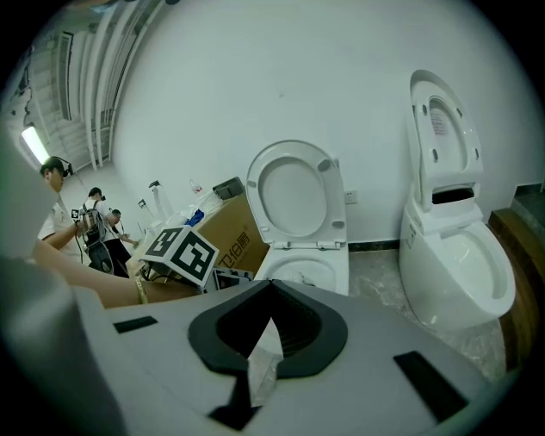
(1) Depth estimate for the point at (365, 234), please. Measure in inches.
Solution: 29.1 in
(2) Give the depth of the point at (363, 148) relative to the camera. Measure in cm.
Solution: 49.8 cm
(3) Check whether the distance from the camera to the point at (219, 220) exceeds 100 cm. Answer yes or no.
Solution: no
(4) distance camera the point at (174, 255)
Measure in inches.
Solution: 5.1 in
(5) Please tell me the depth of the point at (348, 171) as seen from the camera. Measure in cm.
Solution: 58.7 cm
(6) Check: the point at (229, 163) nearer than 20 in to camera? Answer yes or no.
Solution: no
